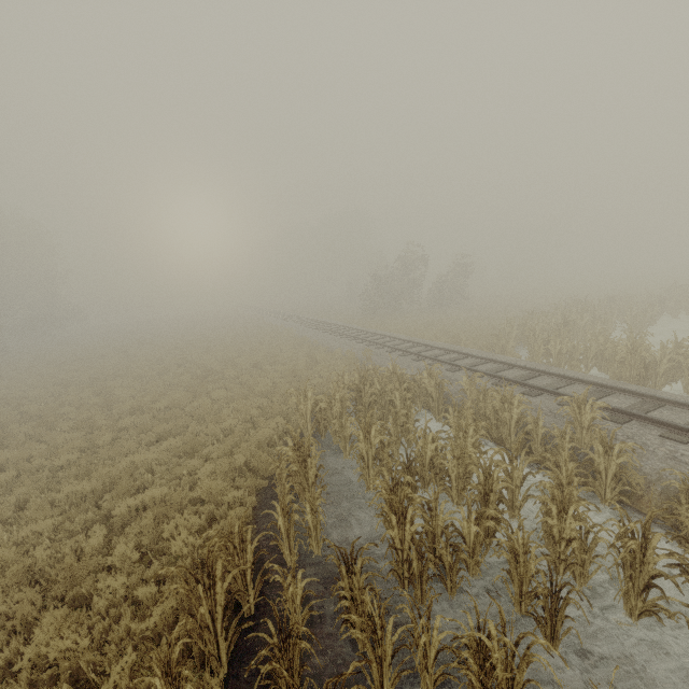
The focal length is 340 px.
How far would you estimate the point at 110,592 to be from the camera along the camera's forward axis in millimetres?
6133

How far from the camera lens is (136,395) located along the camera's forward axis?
17.4 m

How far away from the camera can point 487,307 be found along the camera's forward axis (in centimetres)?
3266

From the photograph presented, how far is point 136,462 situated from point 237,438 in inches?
109

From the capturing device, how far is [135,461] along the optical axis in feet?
34.2

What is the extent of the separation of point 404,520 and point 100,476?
8.25 metres

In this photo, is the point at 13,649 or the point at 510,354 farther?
the point at 510,354

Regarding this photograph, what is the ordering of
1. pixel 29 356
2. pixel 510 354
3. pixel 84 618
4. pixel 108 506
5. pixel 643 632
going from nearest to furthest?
pixel 643 632
pixel 84 618
pixel 108 506
pixel 510 354
pixel 29 356

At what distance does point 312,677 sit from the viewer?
453 centimetres

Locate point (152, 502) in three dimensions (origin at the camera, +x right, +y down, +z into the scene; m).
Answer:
(-4.47, 3.67, 8.01)

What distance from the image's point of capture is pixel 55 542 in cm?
726

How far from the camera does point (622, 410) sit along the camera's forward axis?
29.4 ft

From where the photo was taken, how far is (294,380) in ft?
53.4

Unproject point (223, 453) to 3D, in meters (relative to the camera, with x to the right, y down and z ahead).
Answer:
(-3.52, 3.18, 10.02)

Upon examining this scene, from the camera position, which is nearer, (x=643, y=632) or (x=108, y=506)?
(x=643, y=632)

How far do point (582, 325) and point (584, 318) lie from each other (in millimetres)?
423

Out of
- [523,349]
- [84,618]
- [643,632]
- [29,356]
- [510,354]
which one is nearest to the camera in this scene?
[643,632]

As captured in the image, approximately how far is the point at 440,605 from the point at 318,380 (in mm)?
10897

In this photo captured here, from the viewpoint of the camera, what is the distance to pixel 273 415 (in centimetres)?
1254

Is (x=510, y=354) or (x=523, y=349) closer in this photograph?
(x=510, y=354)
